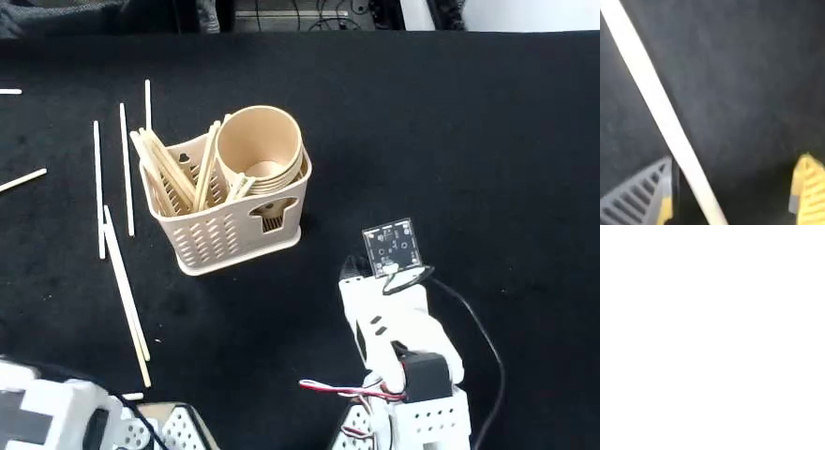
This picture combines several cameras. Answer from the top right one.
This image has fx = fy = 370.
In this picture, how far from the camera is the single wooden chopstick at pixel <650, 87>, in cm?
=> 11.1 centimetres.
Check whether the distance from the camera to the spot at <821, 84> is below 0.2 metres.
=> Yes.
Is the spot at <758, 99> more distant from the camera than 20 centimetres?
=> No.
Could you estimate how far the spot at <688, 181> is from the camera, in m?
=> 0.130 metres.
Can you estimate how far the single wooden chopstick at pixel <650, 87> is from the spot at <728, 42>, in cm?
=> 2.6 centimetres.
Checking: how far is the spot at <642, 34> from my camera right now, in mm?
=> 102 millimetres.
